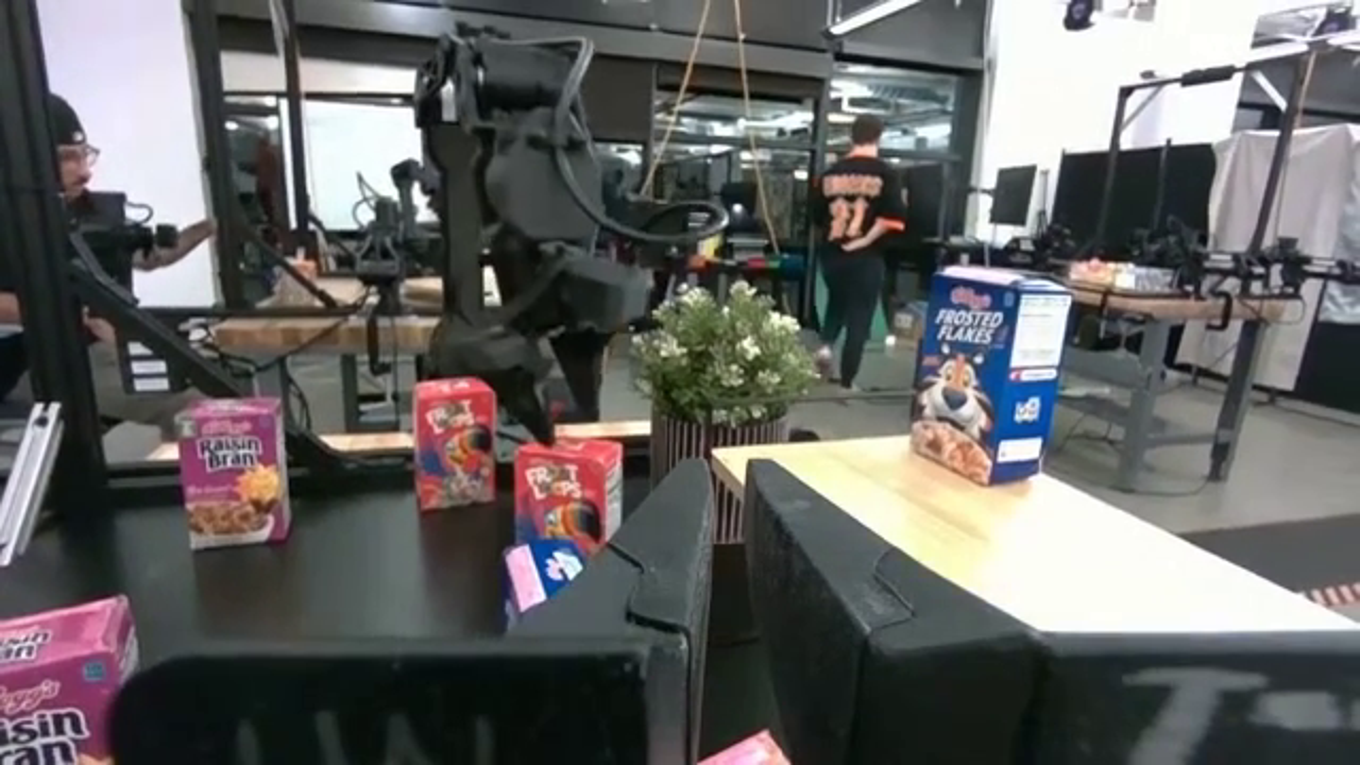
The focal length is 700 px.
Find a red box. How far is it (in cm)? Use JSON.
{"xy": [455, 402], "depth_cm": 68.7}
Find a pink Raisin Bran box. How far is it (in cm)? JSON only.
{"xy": [69, 649], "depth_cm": 26.9}
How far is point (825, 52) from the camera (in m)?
5.27
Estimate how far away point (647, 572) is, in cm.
7.1
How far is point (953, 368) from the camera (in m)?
0.42
